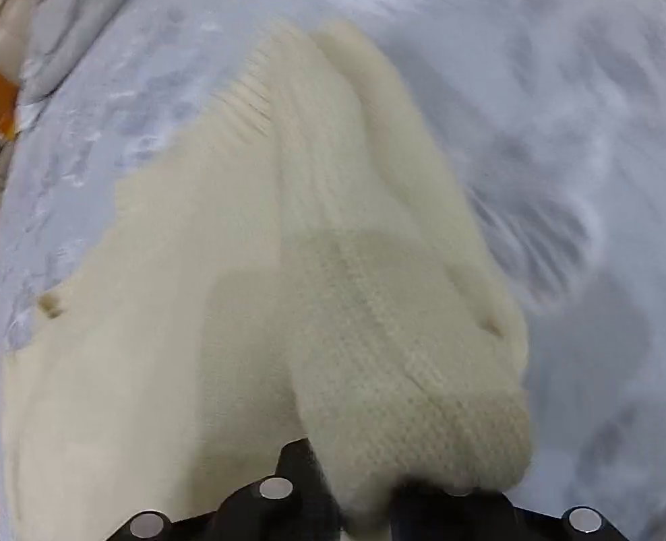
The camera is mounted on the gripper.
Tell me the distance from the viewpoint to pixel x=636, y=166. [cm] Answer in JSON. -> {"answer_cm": 11.8}
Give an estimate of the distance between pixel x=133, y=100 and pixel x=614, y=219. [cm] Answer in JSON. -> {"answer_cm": 46.8}
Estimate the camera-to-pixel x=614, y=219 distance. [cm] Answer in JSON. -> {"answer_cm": 11.9}
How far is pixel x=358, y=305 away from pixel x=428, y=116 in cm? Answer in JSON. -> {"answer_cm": 11.7}
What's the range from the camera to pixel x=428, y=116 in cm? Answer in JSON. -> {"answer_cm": 17.6}
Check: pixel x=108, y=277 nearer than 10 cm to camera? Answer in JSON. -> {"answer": false}
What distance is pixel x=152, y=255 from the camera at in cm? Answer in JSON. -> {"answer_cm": 23.0}
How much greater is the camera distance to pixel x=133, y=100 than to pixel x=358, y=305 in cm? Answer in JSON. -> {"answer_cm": 31.3}
